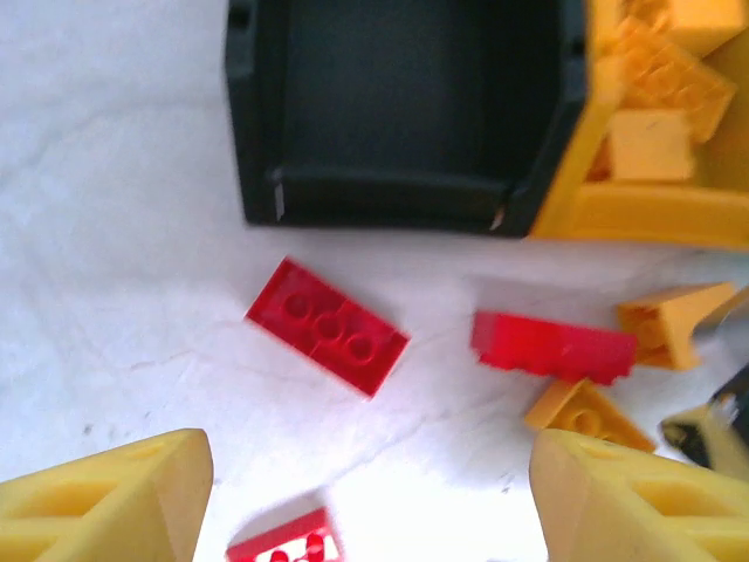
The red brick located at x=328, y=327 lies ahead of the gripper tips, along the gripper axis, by 10.0 cm.
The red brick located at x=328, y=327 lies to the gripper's left.
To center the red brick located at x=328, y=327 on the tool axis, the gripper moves 1.7 cm left and 3.1 cm down.
